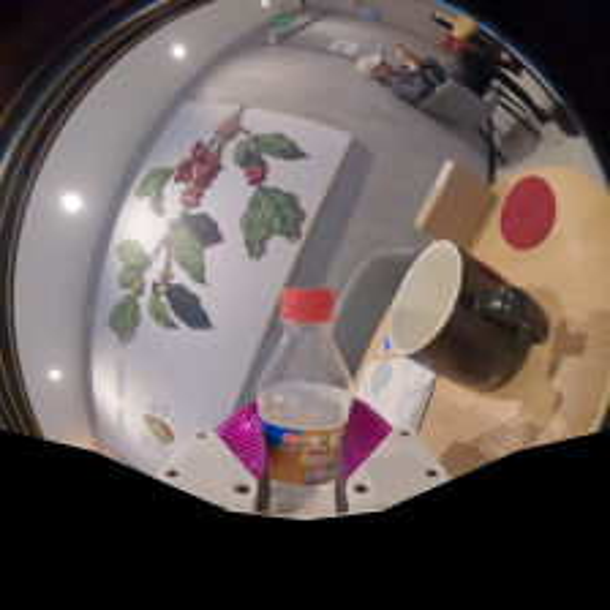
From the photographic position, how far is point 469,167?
1104mm

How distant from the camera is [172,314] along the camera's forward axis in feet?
3.824

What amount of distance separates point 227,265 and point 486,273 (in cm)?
114.9

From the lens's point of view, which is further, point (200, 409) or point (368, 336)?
point (200, 409)

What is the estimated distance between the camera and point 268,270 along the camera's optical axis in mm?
1137

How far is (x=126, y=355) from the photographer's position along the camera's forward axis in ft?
3.915

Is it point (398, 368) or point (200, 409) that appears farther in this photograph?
point (200, 409)

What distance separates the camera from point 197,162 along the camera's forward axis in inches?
42.42

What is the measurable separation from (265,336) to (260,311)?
0.458 feet

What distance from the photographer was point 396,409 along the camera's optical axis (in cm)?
26.2

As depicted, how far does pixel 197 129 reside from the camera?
1054 mm

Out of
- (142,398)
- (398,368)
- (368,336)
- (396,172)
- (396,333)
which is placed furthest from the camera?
(142,398)

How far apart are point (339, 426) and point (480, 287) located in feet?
0.365

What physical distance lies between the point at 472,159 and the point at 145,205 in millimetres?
2177

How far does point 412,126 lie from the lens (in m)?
1.080

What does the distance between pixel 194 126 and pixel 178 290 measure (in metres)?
1.049

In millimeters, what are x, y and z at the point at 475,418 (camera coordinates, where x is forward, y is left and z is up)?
(136, -136, -91)

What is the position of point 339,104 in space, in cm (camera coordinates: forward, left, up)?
(107.2, -21.1, 123.9)

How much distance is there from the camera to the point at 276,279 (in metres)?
1.142

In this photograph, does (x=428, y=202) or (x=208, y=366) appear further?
(x=208, y=366)

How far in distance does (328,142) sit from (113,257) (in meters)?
1.477

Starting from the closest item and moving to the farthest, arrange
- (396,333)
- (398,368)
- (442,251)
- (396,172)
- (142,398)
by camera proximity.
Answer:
1. (442,251)
2. (396,333)
3. (398,368)
4. (396,172)
5. (142,398)

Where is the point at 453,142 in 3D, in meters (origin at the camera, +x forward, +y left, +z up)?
(1.085, -1.016, 1.103)
